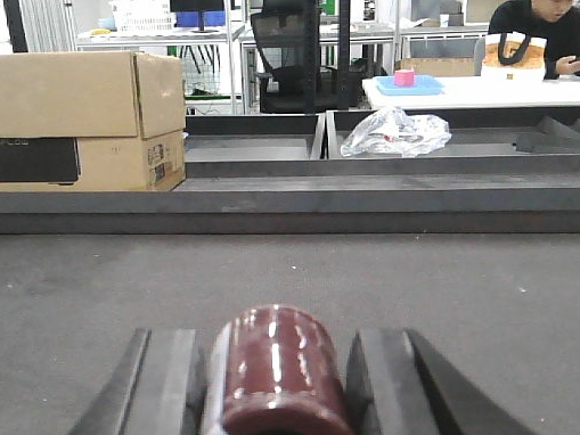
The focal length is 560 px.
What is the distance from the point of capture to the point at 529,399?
1.816 ft

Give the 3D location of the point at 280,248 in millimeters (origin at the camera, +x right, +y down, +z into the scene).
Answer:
(-14, 48, 864)

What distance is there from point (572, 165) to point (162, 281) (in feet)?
2.596

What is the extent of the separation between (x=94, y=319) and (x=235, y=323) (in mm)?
632

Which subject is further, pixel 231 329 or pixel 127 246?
pixel 127 246

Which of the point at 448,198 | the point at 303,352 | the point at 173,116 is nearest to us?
the point at 303,352

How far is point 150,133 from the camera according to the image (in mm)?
928

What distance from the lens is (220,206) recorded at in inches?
35.06

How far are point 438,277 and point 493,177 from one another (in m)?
0.399

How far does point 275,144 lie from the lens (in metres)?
1.578

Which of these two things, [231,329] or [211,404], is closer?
[211,404]

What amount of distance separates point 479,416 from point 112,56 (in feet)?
2.881

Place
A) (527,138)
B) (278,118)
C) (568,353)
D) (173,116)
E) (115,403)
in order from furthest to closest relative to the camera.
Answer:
(278,118) > (527,138) > (173,116) > (568,353) > (115,403)

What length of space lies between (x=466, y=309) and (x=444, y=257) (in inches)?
5.30

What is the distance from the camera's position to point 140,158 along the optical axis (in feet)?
2.953

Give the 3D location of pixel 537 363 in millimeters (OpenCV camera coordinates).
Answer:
(258, 153, 600)

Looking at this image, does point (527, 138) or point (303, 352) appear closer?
point (303, 352)

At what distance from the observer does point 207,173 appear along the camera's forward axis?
1.136m

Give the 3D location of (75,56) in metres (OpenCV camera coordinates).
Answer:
(-0.329, -0.248, 0.861)

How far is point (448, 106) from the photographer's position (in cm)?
175.4

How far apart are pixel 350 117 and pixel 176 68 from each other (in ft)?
2.403

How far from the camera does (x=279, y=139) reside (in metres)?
1.631

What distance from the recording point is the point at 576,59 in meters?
1.997
